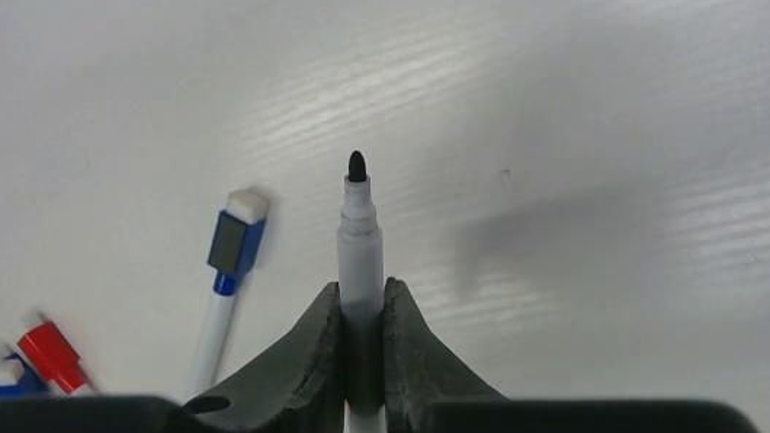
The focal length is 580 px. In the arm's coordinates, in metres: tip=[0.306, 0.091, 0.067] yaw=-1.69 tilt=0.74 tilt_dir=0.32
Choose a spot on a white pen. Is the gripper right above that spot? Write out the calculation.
White pen: at (358, 234)
Going straight down, the gripper lands at: (420, 251)
Error right in the image ≈ 0.008 m (measured in the arm's xy plane; from this camera angle, the point appears left of the landing spot)
Error up in the image ≈ 0.022 m
Image right, in the arm's axes = (cos(yaw), sin(yaw)) = (cos(-1.69), sin(-1.69)) = (-0.119, -0.993)
Image up, in the arm's axes = (-sin(yaw), cos(yaw)) = (0.993, -0.119)
Move = error right × image right + error up × image up = 0.008 × (-0.119, -0.993) + 0.022 × (0.993, -0.119) = (0.021, -0.011) m
New position = tip + move = (0.306, 0.091) + (0.021, -0.011) = (0.327, 0.080) m
Distance to move = √(0.021² + (-0.011)²) = 0.024 m
Lined up (within 0.02 m)? 0.024 ≥ 0.02, so no
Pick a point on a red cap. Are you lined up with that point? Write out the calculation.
Red cap: at (44, 343)
Going straight down, the gripper lands at: (420, 251)
Error right in the image ≈ -0.176 m
Error up in the image ≈ -0.056 m
Image right, in the arm's axes = (cos(yaw), sin(yaw)) = (cos(-1.69), sin(-1.69)) = (-0.119, -0.993)
Image up, in the arm's axes = (-sin(yaw), cos(yaw)) = (0.993, -0.119)
Move = error right × image right + error up × image up = -0.176 × (-0.119, -0.993) + (-0.056) × (0.993, -0.119) = (-0.035, 0.181) m
New position = tip + move = (0.306, 0.091) + (-0.035, 0.181) = (0.271, 0.272) m
Distance to move = √((-0.035)² + 0.181²) = 0.184 m
Lined up (within 0.02 m)? 0.184 ≥ 0.02, so no
